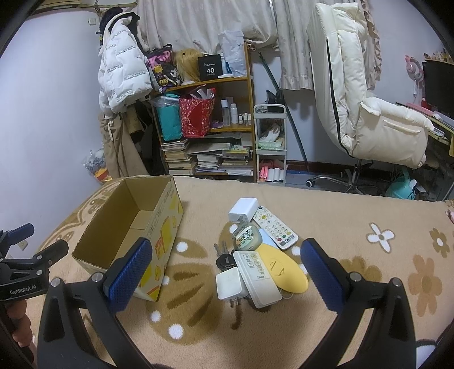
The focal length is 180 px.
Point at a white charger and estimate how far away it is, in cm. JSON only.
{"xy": [246, 206], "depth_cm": 39.1}
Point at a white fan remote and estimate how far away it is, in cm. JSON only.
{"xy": [284, 237], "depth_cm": 31.6}
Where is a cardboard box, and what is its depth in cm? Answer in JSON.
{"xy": [144, 206], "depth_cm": 43.8}
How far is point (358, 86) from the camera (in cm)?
40.4
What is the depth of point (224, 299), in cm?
23.7
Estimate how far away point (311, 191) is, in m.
0.468
